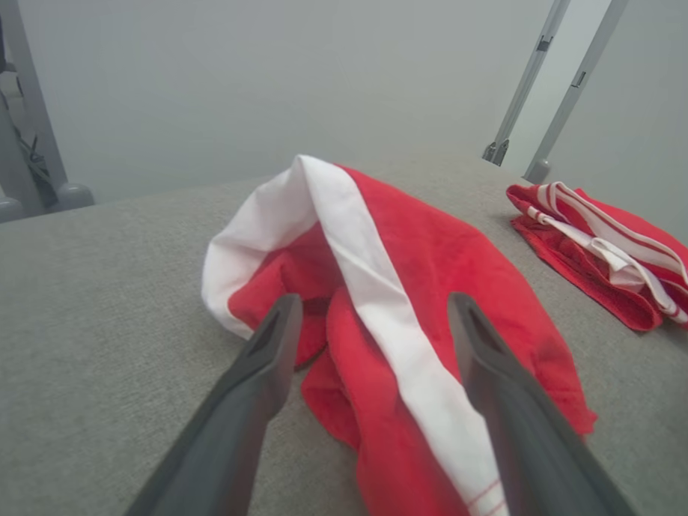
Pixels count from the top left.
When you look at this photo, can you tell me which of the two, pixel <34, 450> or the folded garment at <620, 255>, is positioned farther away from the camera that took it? The folded garment at <620, 255>
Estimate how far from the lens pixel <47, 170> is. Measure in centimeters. 49.4 cm
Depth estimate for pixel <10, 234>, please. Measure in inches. 9.9 in
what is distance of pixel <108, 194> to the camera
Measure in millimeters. 558 mm
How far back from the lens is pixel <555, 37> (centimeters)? 87.1 cm
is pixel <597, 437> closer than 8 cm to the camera No
